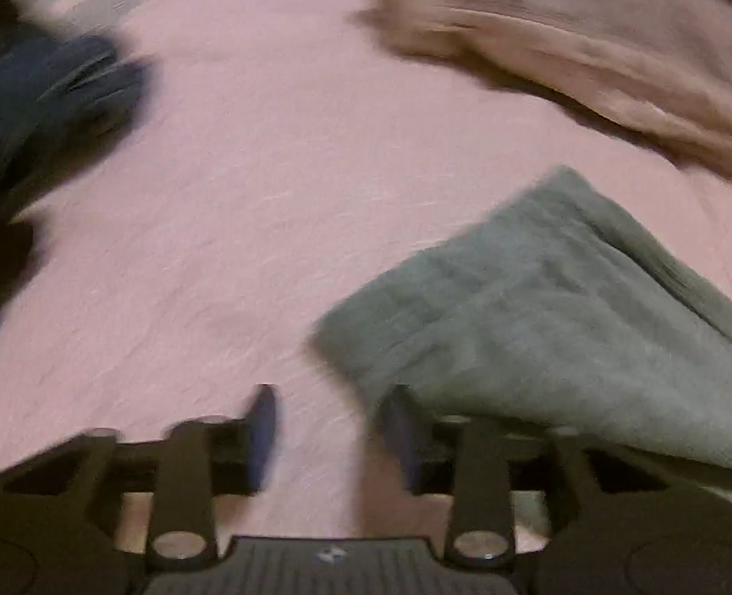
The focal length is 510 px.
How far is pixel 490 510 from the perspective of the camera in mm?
71

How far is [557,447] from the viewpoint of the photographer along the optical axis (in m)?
0.090

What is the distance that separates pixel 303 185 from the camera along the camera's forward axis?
0.755 ft

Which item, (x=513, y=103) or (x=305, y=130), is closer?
(x=305, y=130)

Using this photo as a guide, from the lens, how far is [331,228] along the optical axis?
0.214 m

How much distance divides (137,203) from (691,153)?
38.6cm

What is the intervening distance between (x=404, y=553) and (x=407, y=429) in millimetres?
46

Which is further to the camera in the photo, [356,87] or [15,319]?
[356,87]

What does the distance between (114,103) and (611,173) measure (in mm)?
288

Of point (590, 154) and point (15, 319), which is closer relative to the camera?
point (15, 319)

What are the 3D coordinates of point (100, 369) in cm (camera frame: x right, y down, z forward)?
(-8.9, 2.5, 15.6)

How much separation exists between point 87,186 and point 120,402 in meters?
0.117

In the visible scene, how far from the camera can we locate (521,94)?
336 mm

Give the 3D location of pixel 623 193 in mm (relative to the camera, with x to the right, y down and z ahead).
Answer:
(156, -62, 279)

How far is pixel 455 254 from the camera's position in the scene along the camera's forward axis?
0.194 metres

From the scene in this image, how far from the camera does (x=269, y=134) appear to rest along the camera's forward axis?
255 millimetres

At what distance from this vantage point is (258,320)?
178mm
